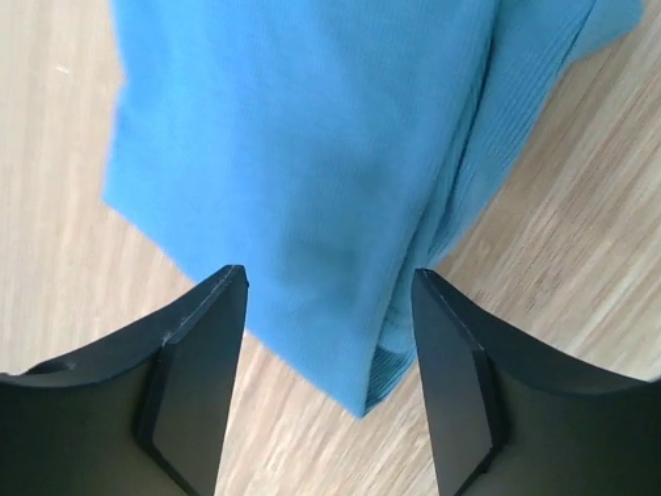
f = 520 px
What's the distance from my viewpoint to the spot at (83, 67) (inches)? The distance from the camera to the spot at (83, 67) is 11.1 inches.
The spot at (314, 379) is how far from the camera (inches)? The distance between the lens and the spot at (314, 379) is 7.8 inches.
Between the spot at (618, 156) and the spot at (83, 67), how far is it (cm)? The actual distance between the spot at (83, 67) and the spot at (618, 156) is close to 27.0 centimeters.
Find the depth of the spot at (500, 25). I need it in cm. The distance between the lens and the spot at (500, 25) is 13.5 centimeters.
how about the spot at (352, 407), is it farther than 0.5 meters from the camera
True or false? False.
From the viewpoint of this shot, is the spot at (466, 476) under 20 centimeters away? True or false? True.
